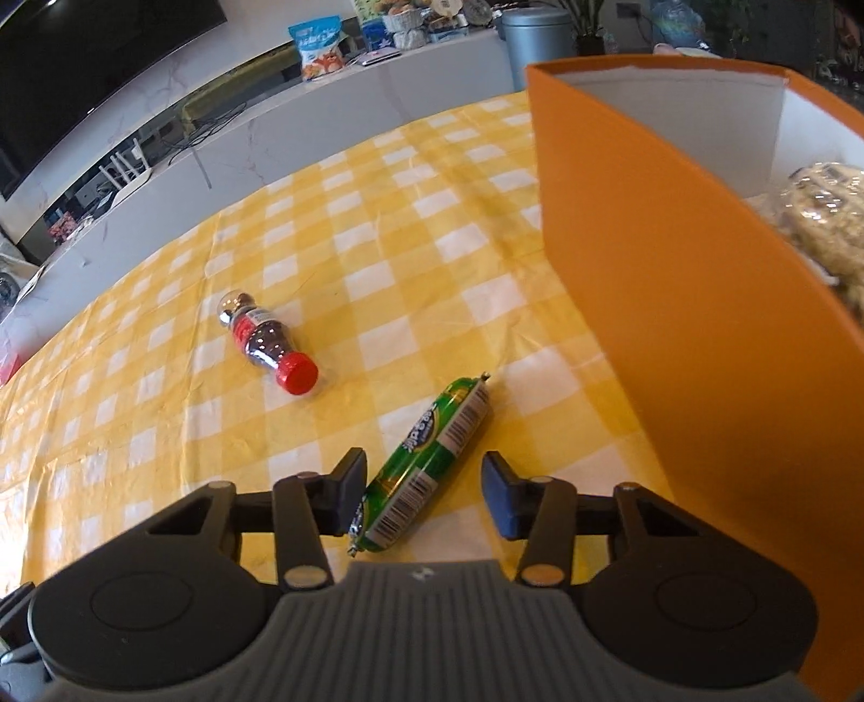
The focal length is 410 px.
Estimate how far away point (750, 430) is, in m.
0.08
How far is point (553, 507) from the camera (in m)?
0.08
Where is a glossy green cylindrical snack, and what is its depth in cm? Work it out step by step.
Location: (403, 486)
Endpoints: (397, 447), (441, 480)
Apparent size = √((441 − 397)² + (480 − 447)²) = 55 px
Actual size ≈ 2.2 cm
Depth = focal length × actual size ÷ apparent size = 410 × 2.2 ÷ 55 = 16.4 cm
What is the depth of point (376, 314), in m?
0.23
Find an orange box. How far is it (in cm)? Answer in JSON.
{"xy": [736, 357], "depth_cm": 8.4}
